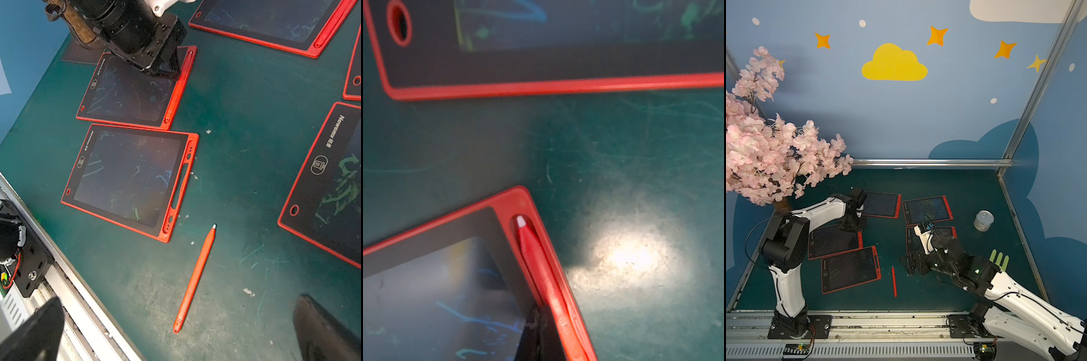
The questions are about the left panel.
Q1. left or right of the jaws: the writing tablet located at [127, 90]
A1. left

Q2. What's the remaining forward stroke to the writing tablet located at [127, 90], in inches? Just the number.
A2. 15.7

